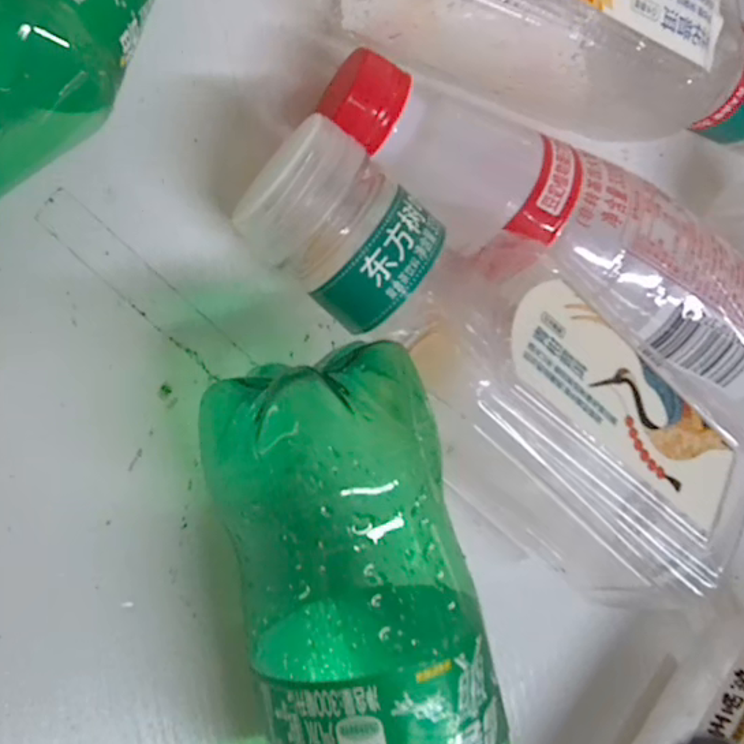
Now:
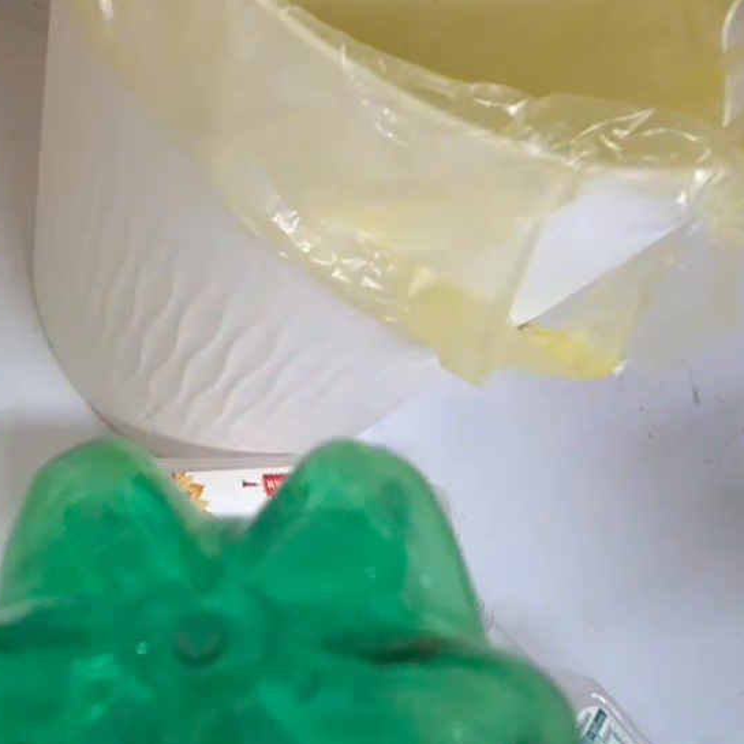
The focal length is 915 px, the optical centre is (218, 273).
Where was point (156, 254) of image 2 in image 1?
out of view
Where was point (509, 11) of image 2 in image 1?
out of view
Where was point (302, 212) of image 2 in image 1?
out of view
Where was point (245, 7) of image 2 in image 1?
out of view
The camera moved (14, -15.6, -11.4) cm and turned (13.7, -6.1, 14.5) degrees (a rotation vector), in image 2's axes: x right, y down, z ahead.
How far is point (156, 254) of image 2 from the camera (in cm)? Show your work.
Same point in image 1: out of view, so can't triangulate
Depth ≈ 31.8 cm
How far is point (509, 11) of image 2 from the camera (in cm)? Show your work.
Same point in image 1: out of view, so can't triangulate
Depth ≈ 44.0 cm
